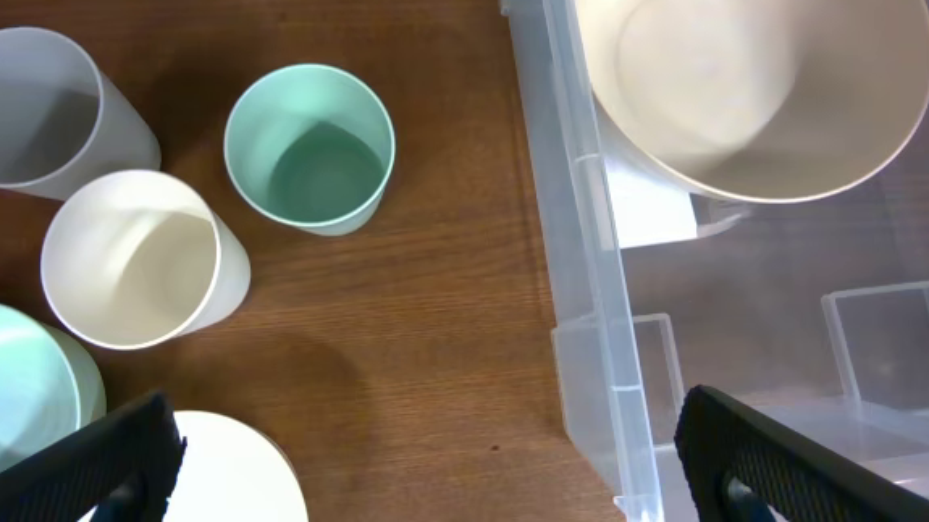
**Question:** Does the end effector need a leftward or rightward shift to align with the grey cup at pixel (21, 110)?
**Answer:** left

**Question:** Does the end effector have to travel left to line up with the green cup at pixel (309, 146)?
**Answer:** yes

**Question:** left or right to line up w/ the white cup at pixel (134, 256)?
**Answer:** Confirmed: left.

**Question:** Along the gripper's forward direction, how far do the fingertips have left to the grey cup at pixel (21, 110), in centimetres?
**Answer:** Estimated 20.4 cm.

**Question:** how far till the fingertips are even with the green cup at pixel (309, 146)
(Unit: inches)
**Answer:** 9.0 in ahead.

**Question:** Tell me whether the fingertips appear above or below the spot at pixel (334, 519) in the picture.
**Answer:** In the picture, the fingertips are above the spot at pixel (334, 519).

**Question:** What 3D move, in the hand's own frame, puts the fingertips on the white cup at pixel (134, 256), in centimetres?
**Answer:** It's 16.2 cm to the left, 6.3 cm down and 17.6 cm forward in the gripper's frame.

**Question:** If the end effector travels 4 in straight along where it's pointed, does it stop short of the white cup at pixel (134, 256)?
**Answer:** yes

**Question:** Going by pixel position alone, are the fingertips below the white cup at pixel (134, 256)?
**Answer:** Yes.

